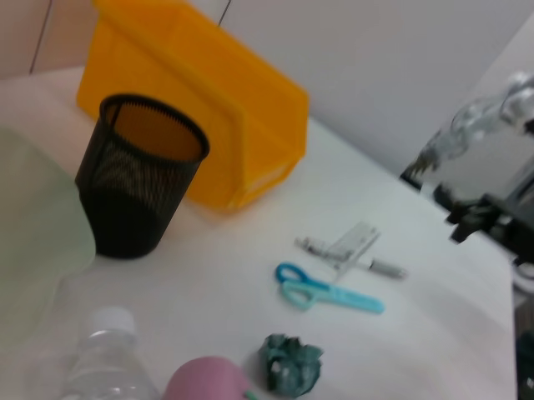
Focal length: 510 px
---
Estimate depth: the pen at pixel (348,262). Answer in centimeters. ~55.1 centimeters
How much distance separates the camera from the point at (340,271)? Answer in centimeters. ~53.2 centimeters
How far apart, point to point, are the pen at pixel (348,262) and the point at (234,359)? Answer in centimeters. ~21.4 centimeters
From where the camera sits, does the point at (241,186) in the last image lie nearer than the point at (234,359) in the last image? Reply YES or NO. NO
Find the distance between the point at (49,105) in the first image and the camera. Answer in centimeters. ~50.5 centimeters
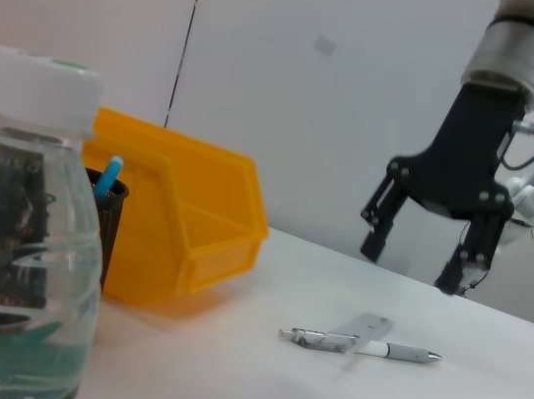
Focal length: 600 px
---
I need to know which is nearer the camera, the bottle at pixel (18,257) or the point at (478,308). the bottle at pixel (18,257)
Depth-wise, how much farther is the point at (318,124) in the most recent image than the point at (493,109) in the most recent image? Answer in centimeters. ~40.2 centimeters
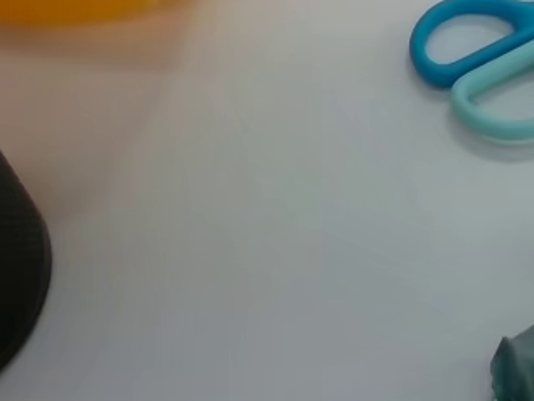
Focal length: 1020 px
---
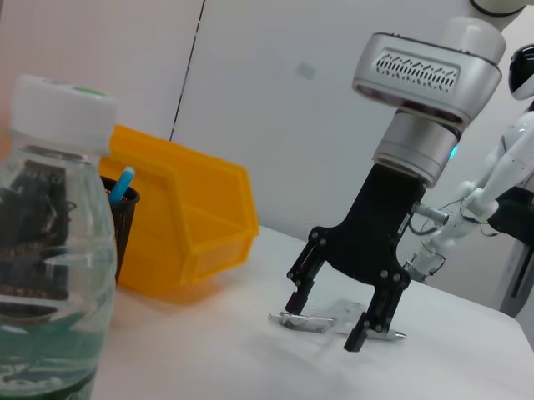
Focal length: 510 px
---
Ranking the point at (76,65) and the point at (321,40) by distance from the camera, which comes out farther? the point at (321,40)
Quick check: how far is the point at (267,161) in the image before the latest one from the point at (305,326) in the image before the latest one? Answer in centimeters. ~5.2 centimeters
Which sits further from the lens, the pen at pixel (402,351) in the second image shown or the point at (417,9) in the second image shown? the point at (417,9) in the second image shown
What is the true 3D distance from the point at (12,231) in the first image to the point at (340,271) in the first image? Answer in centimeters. ~31.5 centimeters
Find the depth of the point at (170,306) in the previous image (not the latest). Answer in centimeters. ~26.9 centimeters
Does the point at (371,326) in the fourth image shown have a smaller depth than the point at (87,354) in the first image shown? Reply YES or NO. NO
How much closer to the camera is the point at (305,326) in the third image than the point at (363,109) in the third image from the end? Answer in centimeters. 55.2 centimeters
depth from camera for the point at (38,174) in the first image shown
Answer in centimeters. ~36.1 centimeters
